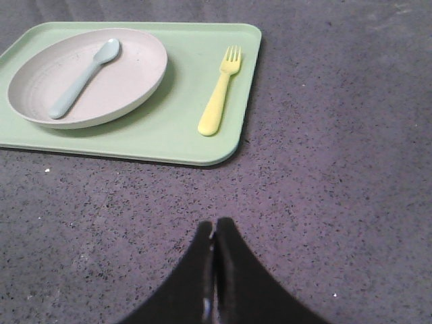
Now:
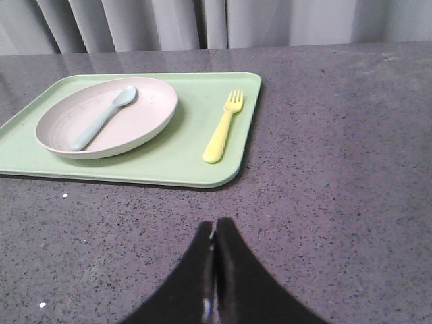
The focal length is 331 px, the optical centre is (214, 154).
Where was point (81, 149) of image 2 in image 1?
[61, 116]
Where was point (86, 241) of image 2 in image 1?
[72, 225]
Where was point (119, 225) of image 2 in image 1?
[109, 206]
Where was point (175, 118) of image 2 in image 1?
[166, 80]
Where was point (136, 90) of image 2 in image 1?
[120, 44]
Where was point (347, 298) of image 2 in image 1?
[354, 293]
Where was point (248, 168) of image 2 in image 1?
[248, 142]
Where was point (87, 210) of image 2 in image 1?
[72, 188]
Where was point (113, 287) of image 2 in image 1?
[105, 277]
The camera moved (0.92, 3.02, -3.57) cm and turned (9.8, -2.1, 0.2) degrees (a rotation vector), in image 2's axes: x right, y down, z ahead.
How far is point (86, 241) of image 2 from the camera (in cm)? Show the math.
Same point in image 1: (72, 225)
Lens distortion: small
With the camera's turn undone = (72, 225) rotated by (-9.8, 2.1, -0.2) degrees = (79, 286)
Parallax in y = 286 − 241 = 45 px
Pixels from centre = 286 − 154 = 132 px
Depth = (focal length × move down − pixels from centre × move ahead) ÷ parallax = (331 × 3.02 − 132 × (-3.57)) ÷ 45 = (999.62 − (-471.24)) ÷ 45 = 1470.86 ÷ 45 = 32.7 cm
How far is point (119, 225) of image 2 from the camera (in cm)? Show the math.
Same point in image 1: (109, 206)
Lens distortion: small
With the camera's turn undone = (109, 206) rotated by (-9.8, 2.1, -0.2) degrees = (118, 266)
Parallax in y = 266 − 225 = 41 px
Pixels from centre = 266 − 154 = 112 px
Depth = (focal length × move down − pixels from centre × move ahead) ÷ parallax = (331 × 3.02 − 112 × (-3.57)) ÷ 41 = (999.62 − (-399.84)) ÷ 41 = 1399.46 ÷ 41 = 34.1 cm
